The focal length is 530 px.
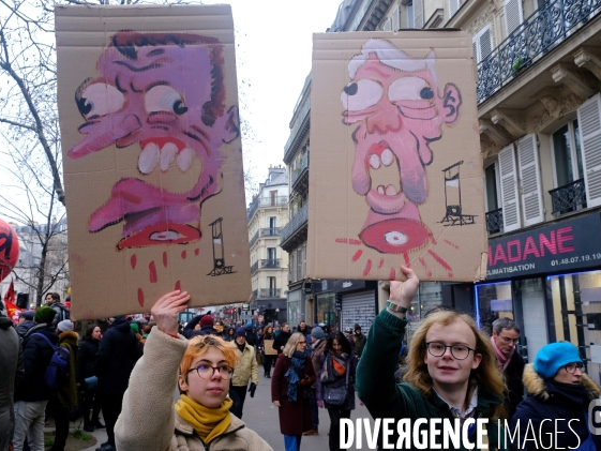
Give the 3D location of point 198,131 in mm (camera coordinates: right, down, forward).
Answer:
(-495, -458, 2557)

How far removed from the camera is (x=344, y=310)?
84.7ft

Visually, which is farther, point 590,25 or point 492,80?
point 492,80

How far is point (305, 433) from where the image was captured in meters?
9.02

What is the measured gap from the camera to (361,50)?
275 centimetres

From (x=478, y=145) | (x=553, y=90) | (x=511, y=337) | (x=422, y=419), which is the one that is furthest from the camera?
(x=553, y=90)

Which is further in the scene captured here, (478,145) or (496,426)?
(478,145)

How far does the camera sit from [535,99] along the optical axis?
11.7 m

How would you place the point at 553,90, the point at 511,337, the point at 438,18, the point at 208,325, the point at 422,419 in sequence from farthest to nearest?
the point at 438,18, the point at 553,90, the point at 208,325, the point at 511,337, the point at 422,419

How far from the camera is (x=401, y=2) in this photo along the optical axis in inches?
718

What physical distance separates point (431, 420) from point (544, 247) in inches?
392

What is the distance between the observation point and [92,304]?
2335mm

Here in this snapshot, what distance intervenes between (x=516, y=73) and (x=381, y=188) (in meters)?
10.3

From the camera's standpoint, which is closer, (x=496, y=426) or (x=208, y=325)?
(x=496, y=426)

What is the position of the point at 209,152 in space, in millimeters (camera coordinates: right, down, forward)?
(-442, -353, 2552)

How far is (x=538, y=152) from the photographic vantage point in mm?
11663

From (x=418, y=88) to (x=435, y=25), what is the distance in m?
14.5

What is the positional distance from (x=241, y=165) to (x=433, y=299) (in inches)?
588

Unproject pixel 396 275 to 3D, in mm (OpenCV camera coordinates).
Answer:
(457, 239, 2501)

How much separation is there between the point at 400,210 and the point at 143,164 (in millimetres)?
1262

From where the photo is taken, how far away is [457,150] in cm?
270

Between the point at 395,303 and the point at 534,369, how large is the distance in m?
2.01

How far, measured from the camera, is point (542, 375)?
11.4ft
